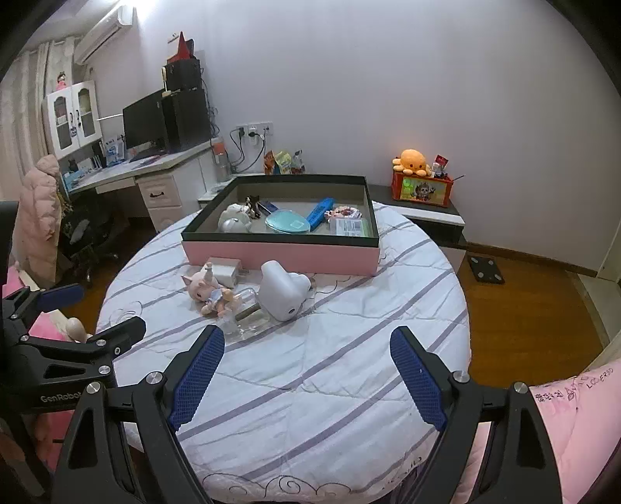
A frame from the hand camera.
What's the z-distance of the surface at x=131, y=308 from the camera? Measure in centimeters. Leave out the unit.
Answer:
27.5
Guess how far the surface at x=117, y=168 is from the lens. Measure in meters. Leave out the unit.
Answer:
1.234
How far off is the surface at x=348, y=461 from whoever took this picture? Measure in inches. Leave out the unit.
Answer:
5.6
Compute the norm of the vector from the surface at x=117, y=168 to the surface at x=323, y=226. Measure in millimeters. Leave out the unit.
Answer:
1748
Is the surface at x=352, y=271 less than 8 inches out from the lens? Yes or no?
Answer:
no
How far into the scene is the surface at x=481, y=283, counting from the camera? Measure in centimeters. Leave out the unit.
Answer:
121.0
